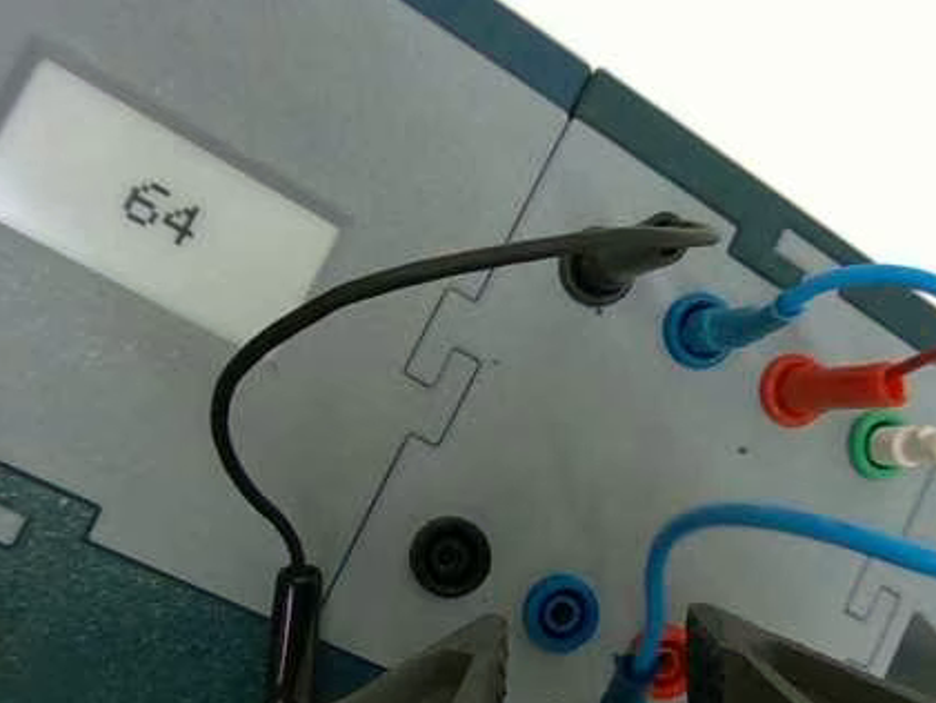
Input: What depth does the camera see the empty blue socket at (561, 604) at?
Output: 0.17 m
